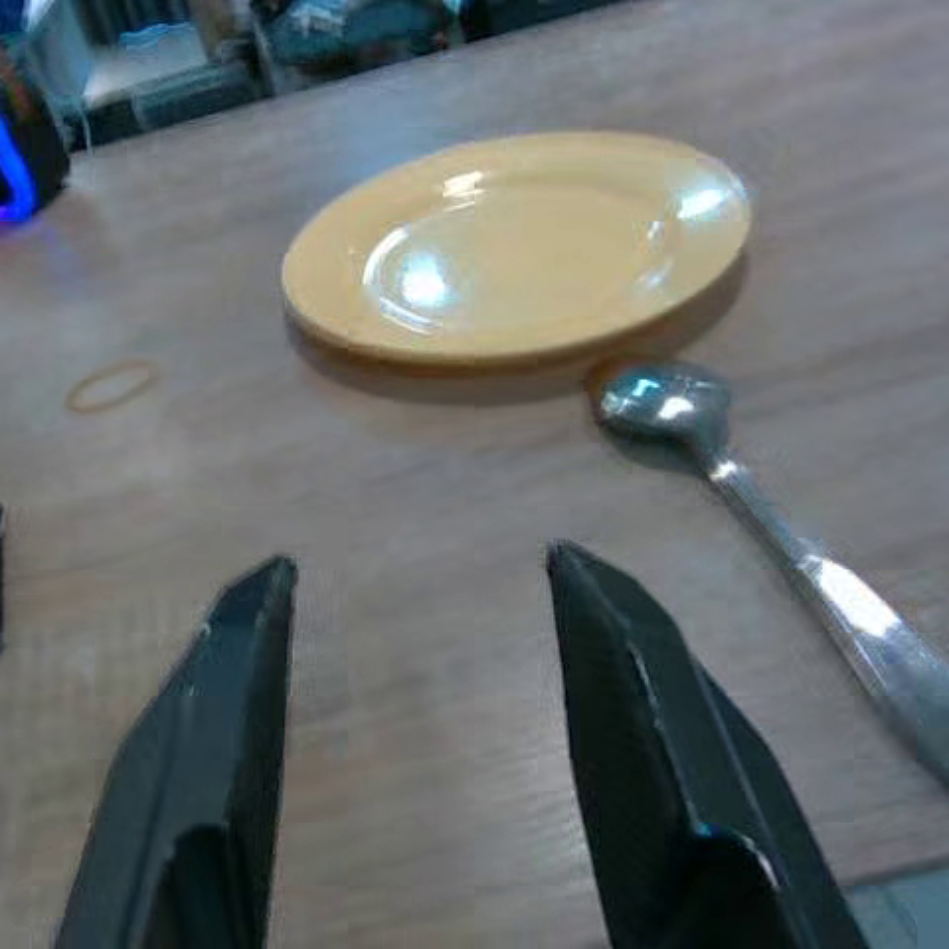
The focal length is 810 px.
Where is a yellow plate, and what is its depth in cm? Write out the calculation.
Position in the image: (530, 246)
Opposite edges: (284, 278), (749, 220)
Apparent size = sqrt((749 - 284)^2 + (278 - 220)^2) = 469 px
Physical size: about 20.9 cm
Distance = focal length * physical size / apparent size = 810 * 20.9 / 469 = 36.1 cm
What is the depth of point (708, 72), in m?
0.523
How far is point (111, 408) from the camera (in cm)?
37.1
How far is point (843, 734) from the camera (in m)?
0.181
